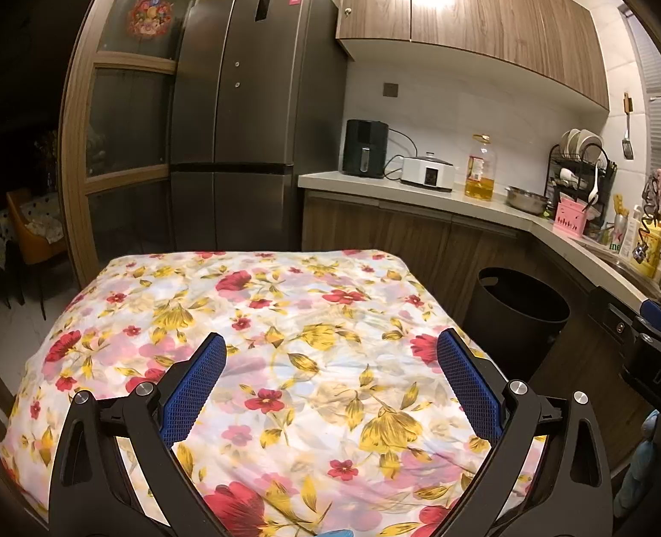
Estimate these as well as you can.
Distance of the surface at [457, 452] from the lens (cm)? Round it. 22 cm
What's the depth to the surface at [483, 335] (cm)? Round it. 41 cm
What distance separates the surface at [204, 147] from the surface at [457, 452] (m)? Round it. 1.31 m
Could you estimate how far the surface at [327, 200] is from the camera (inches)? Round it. 42 in
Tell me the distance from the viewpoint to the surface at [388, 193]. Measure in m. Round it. 0.96 m
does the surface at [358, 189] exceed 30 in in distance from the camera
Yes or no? yes
